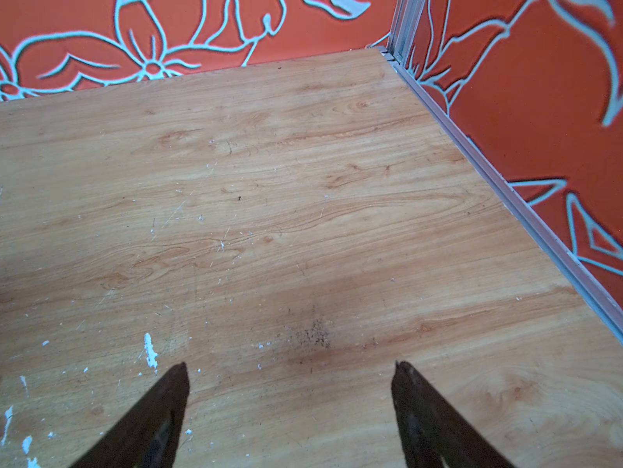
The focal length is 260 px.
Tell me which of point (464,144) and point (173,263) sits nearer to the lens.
Point (173,263).
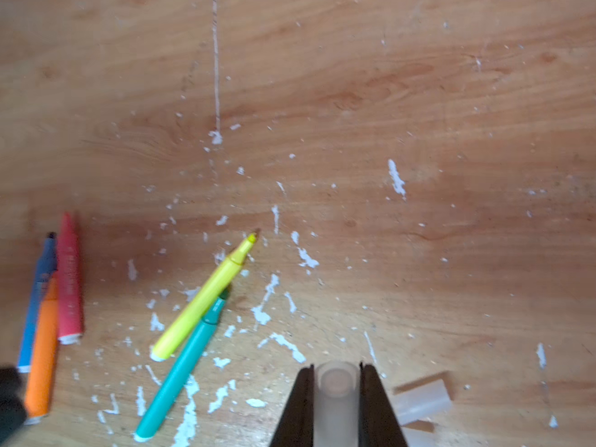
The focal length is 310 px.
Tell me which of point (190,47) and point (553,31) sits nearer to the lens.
Point (553,31).
